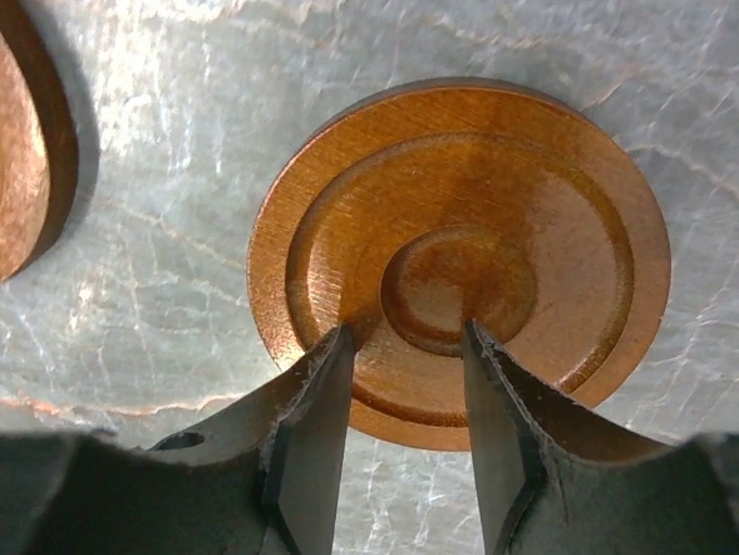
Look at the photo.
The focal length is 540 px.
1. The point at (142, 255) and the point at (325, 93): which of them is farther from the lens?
The point at (142, 255)
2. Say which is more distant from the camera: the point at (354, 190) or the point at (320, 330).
The point at (320, 330)
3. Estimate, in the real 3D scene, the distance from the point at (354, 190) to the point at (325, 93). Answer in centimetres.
2.4cm
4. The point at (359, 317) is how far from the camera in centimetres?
15.3cm
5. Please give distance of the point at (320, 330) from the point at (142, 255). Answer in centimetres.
5.4cm
